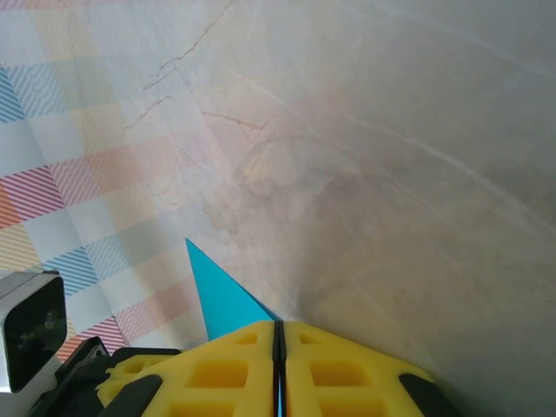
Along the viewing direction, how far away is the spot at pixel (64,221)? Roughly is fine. 67 centimeters
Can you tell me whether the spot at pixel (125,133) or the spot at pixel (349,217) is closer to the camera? The spot at pixel (349,217)
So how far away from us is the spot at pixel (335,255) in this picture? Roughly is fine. 7 centimeters
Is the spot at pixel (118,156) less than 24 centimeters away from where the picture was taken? Yes
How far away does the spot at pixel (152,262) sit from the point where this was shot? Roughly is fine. 22 centimeters
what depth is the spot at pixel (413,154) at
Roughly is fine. 5 centimeters
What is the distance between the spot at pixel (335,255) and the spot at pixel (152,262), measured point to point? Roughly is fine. 17 centimeters
